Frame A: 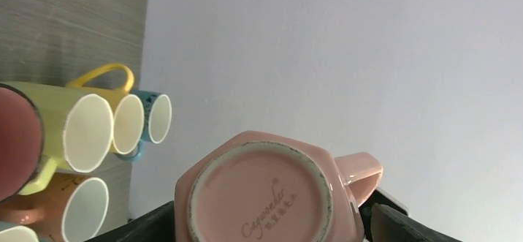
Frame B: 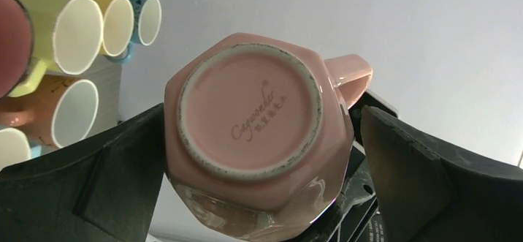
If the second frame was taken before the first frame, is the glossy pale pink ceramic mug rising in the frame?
No.
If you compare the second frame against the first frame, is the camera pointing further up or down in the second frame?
Down.
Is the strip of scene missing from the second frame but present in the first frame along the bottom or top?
Top.
